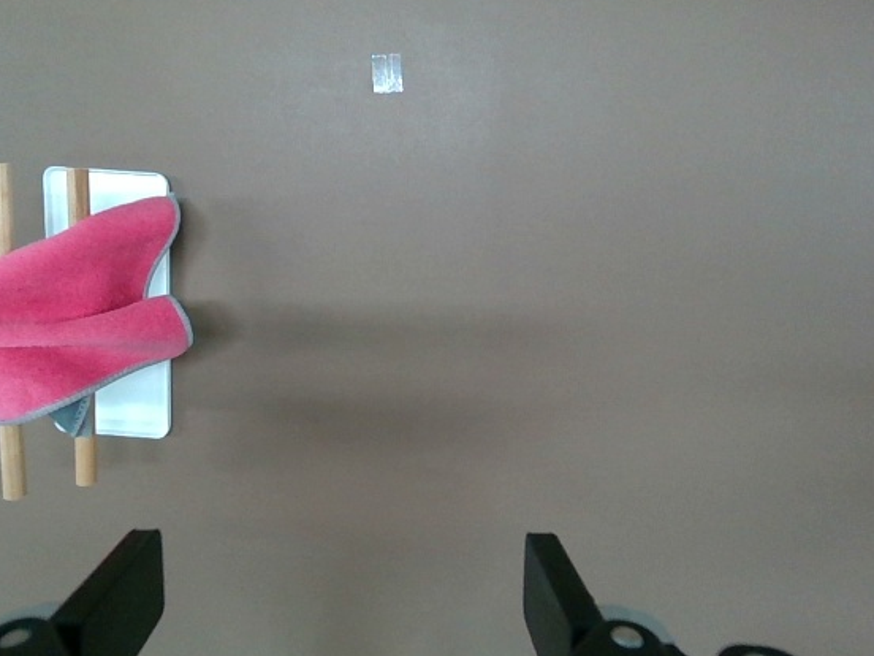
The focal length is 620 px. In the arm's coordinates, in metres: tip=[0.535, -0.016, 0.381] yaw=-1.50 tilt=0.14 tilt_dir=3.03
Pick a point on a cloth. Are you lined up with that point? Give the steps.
Cloth: at (16, 341)
Where the gripper would land: (383, 285)
Gap right in the picture ≈ -0.235 m
Gap up in the picture ≈ -0.003 m
Picture right, in the arm's axes = (cos(yaw), sin(yaw)) = (cos(-1.50), sin(-1.50)) = (0.071, -0.997)
Picture up, in the arm's axes = (-sin(yaw), cos(yaw)) = (0.997, 0.071)
Move = gap right * picture right + gap up * picture up = -0.235 * (0.071, -0.997) + (-0.003) * (0.997, 0.071) = (-0.020, 0.234) m
New position = tip + move = (0.535, -0.016) + (-0.020, 0.234) = (0.515, 0.218) m
Length of the move = sqrt((-0.020)^2 + 0.234^2) = 0.235 m
Lined up (within 0.02 m)? 0.235 >= 0.02, so no
